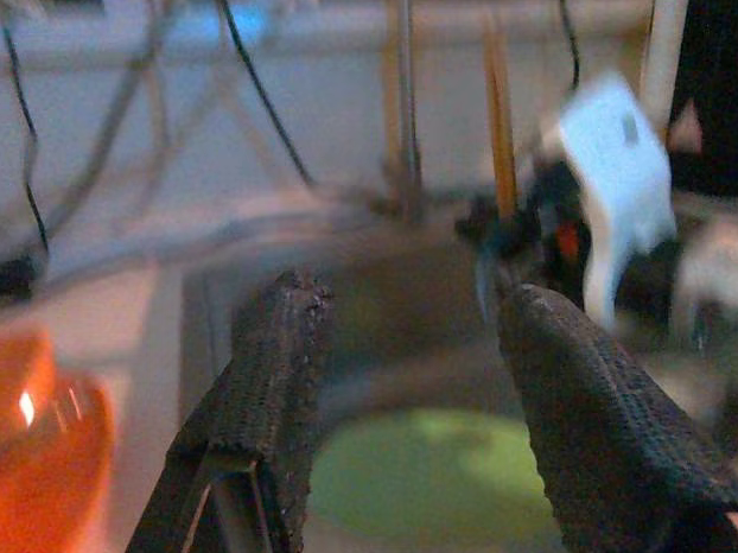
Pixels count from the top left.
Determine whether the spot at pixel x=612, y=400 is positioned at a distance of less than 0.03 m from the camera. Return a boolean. false
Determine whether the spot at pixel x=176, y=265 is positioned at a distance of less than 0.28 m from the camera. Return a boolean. false
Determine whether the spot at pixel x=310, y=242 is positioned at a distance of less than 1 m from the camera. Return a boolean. true
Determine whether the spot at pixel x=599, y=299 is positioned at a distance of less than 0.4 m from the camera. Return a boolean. true
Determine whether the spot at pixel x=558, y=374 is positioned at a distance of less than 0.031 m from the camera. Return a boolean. false
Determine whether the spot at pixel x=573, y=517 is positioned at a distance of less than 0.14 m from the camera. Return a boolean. true
